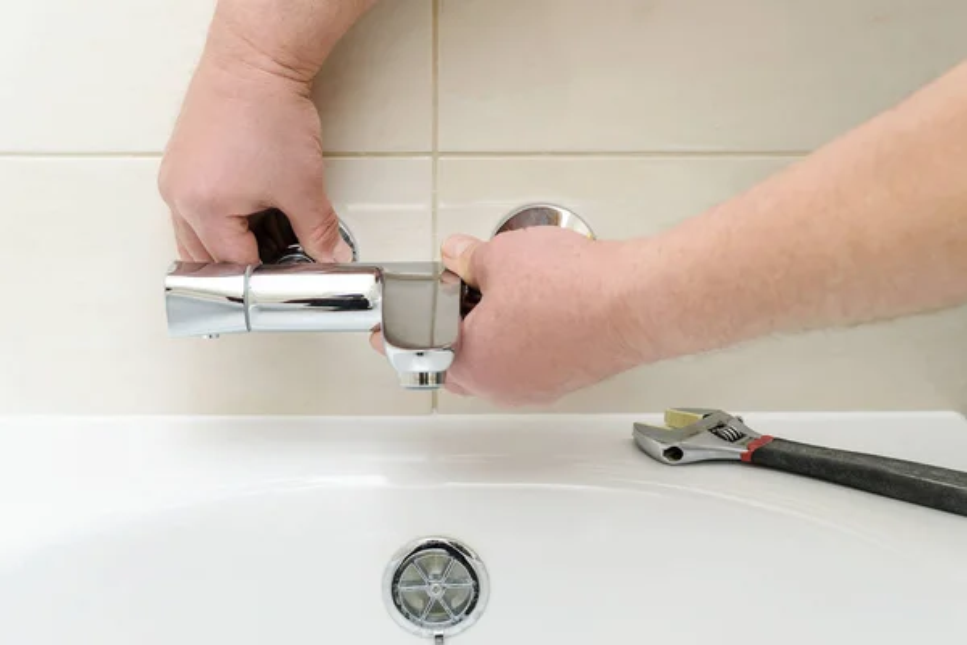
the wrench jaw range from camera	87.9 centimeters.
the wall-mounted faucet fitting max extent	24.8 centimeters.
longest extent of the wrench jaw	8.0 centimeters.
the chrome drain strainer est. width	6.4 centimeters.
